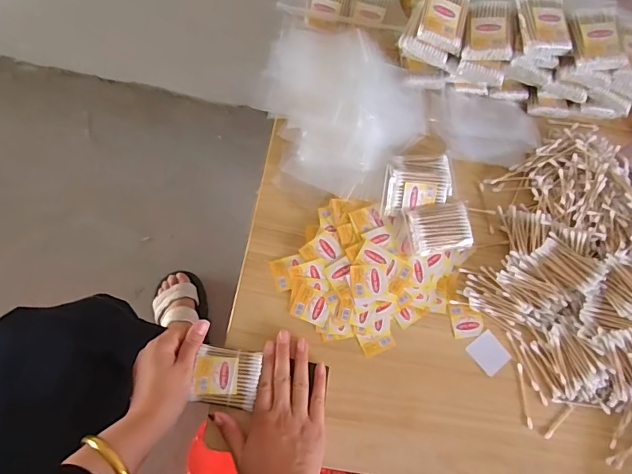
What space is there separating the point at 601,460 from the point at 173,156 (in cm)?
103.6

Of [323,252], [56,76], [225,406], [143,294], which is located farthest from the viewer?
[56,76]

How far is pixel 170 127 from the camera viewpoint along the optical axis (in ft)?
3.754

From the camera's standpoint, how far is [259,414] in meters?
0.440

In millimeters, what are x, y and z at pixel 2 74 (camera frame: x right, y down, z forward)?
(-769, -392, 1117)

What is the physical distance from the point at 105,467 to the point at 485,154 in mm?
555

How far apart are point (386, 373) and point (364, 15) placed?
0.470 metres

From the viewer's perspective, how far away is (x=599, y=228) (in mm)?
538

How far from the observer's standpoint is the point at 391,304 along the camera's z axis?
0.506m

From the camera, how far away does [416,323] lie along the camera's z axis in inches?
19.93

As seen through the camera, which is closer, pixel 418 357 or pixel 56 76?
pixel 418 357

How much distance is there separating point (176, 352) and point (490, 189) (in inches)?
17.22

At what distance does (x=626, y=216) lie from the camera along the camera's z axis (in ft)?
1.792

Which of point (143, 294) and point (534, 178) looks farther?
point (143, 294)

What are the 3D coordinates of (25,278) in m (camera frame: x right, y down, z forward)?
(-0.661, 0.098, 0.995)

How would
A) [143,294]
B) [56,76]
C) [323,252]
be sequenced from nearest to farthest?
[323,252], [143,294], [56,76]

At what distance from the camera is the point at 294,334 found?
19.26 inches

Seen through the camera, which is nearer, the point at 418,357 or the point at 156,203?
the point at 418,357

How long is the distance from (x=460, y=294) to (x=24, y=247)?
97.5 centimetres

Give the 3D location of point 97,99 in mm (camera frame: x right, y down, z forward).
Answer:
(-553, -342, 1146)

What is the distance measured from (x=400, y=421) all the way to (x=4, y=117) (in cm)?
114.8

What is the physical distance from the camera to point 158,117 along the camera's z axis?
3.786 ft

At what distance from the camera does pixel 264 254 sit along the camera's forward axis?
20.74 inches
